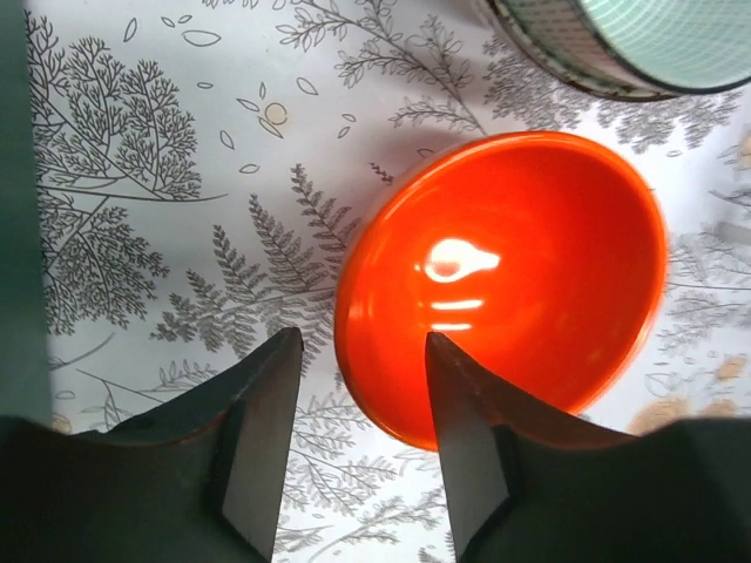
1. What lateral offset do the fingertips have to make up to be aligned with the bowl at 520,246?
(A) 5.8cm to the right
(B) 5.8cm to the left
A
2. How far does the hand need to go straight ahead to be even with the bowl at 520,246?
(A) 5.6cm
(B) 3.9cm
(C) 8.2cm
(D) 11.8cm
B
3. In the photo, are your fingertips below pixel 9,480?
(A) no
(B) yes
A
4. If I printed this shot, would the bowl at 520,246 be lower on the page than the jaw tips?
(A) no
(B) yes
A
